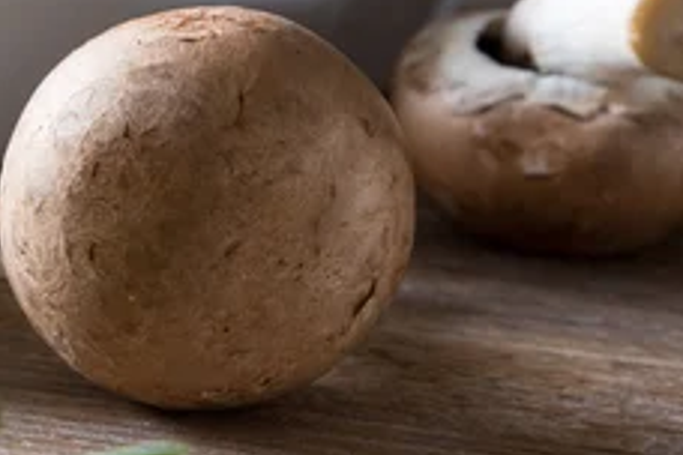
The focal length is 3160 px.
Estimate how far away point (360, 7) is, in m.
0.548
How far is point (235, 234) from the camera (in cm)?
43.1
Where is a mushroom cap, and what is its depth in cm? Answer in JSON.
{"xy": [205, 208], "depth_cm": 43.0}
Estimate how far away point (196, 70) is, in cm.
43.6
